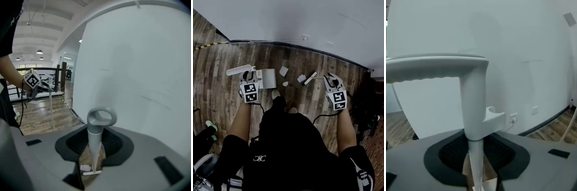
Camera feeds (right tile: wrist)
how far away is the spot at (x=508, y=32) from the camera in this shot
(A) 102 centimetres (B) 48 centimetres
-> B
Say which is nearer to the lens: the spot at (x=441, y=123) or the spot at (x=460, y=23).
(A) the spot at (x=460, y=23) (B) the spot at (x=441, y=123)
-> A
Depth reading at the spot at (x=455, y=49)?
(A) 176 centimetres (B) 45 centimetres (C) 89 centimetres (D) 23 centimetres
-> B
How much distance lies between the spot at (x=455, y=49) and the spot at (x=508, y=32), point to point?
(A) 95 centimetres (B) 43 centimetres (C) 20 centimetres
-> B
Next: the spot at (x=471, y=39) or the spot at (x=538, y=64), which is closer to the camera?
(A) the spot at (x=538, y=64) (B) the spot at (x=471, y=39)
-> B
